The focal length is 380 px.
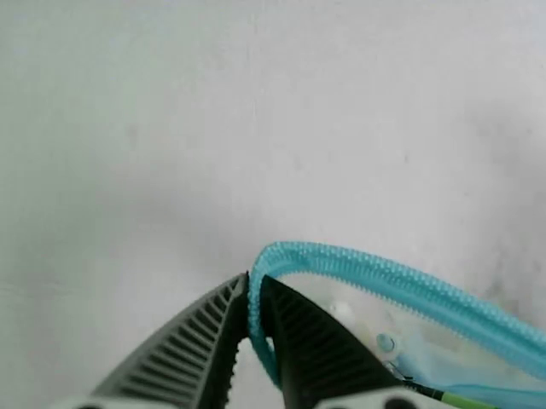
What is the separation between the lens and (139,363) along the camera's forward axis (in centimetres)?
8.7

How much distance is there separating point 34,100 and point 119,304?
0.185 m

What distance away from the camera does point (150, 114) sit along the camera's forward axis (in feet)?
1.024

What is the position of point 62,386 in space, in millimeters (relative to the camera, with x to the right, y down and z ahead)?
(-158, 135, 290)

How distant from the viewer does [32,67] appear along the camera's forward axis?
0.327m

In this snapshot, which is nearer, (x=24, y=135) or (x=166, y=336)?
(x=166, y=336)

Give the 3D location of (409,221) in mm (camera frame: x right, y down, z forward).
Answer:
(102, 11, 287)

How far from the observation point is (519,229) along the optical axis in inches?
11.04

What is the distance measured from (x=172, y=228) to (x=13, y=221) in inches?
5.17

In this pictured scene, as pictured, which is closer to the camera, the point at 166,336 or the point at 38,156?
the point at 166,336

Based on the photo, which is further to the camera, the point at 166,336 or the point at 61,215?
the point at 61,215

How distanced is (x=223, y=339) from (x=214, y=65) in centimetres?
26.4

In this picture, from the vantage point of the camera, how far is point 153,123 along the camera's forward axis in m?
0.311

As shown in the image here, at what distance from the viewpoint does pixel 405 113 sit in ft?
0.974

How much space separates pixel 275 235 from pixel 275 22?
0.174 m

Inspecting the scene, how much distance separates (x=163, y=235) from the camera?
29.8 centimetres

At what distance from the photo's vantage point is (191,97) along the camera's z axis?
1.022ft

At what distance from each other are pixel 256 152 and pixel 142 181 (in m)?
0.093

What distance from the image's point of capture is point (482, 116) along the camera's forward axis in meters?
0.292

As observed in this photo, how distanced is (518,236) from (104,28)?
0.366 metres

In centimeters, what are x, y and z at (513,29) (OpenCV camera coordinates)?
(18.7, -13.8, 29.9)
